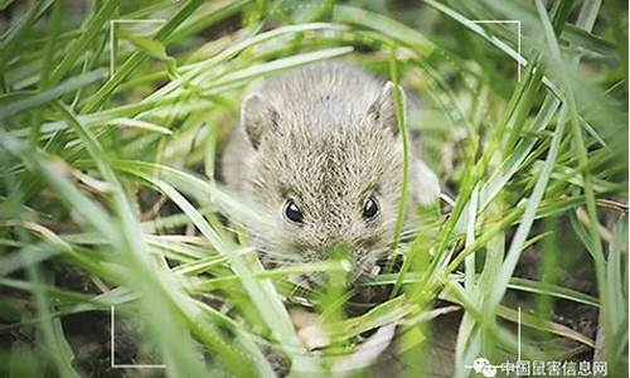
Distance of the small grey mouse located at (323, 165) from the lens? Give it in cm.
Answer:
about 23 centimetres
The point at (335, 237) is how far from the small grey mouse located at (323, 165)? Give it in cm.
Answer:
about 1 centimetre
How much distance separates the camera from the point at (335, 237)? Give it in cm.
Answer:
about 23 centimetres
